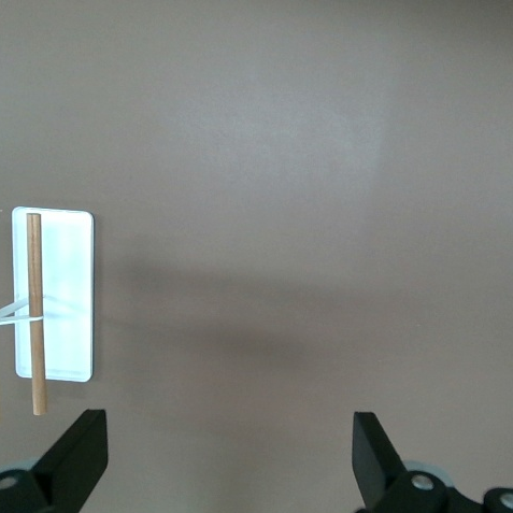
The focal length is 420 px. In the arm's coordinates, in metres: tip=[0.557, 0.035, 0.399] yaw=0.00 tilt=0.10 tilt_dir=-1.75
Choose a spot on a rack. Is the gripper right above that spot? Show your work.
Rack: pixel (32, 312)
Going straight down, the gripper lands at: (256, 253)
Offset right in the image ≈ -0.249 m
Offset up in the image ≈ -0.046 m
Image right, in the arm's axes = (cos(yaw), sin(yaw)) = (cos(0.00), sin(0.00)) = (1.000, 0.000)
Image up, in the arm's axes = (-sin(yaw), cos(yaw)) = (0.000, 1.000)
Move = offset right × image right + offset up × image up = -0.249 × (1.000, 0.000) + (-0.046) × (0.000, 1.000) = (-0.249, -0.046) m
Goal = tip + move = (0.557, 0.035) + (-0.249, -0.046) = (0.308, -0.011) m
Distance to move = √((-0.249)² + (-0.046)²) = 0.253 m
Lined up (within 0.02 m)? 0.253 ≥ 0.02, so no
